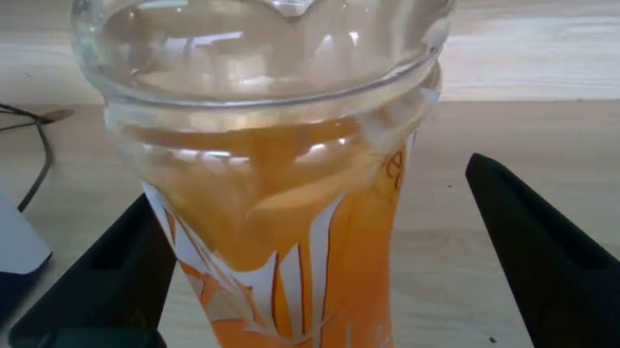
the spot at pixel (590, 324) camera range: 6.9 cm.
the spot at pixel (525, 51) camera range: 35.7 cm.
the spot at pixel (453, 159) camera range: 31.2 cm.
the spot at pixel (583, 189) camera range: 26.7 cm.
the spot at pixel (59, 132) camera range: 44.3 cm.
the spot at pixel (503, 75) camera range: 37.5 cm.
